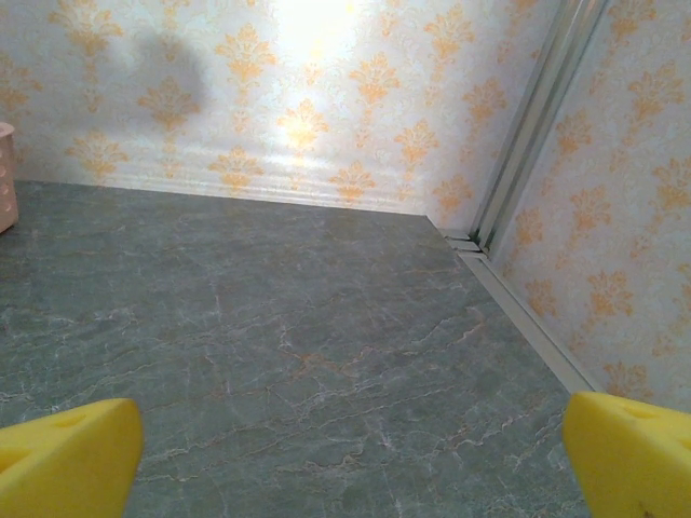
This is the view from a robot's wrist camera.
The lateral correction needed for the pink basket at column 8, row 199 is to the left.
The forward offset of the pink basket at column 8, row 199 from the gripper's fingertips along the tool axis is 10.4 inches.
